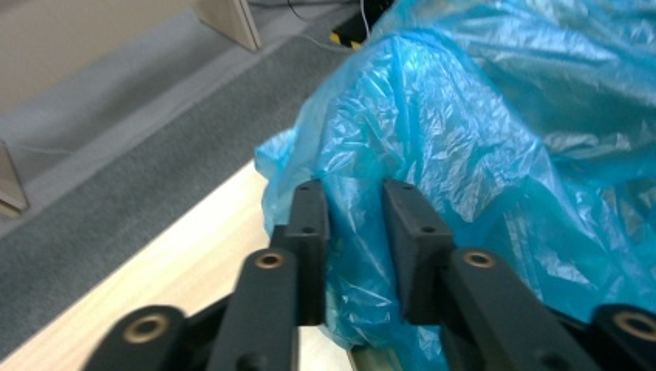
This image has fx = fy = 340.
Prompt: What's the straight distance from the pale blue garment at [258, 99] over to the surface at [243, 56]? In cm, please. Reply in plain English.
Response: This photo doesn't show any pale blue garment.

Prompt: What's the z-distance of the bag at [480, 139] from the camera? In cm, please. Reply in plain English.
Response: I'd estimate 12 centimeters.

